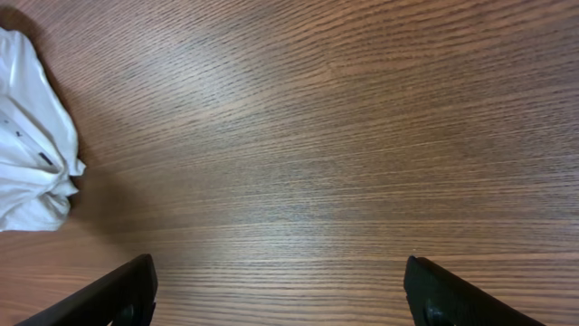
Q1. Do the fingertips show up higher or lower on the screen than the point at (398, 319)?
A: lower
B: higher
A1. B

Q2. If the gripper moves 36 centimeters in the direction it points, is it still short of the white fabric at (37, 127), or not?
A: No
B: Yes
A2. A

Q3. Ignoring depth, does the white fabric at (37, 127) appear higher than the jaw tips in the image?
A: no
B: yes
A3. B

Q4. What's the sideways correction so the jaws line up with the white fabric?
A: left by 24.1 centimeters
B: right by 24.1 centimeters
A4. A

